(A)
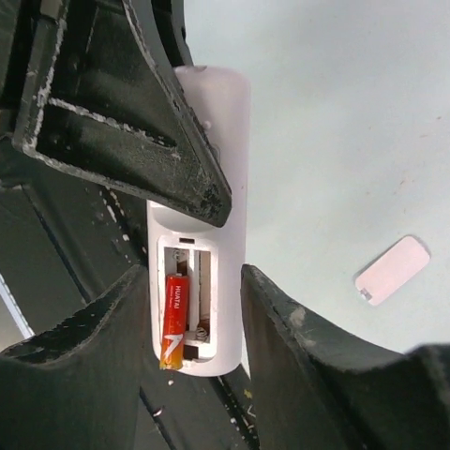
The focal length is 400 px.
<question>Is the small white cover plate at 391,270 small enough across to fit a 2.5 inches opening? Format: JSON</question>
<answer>{"estimate": true}</answer>
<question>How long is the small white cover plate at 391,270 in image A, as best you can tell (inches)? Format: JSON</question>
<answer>{"estimate_in": 2.4}</answer>
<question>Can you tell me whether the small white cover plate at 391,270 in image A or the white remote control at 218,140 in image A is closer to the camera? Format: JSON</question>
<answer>{"estimate": "white remote control"}</answer>
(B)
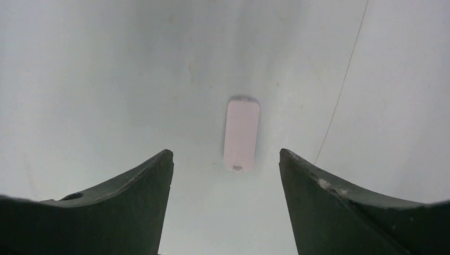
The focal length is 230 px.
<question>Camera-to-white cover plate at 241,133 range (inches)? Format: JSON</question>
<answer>{"estimate_in": 7.8}</answer>
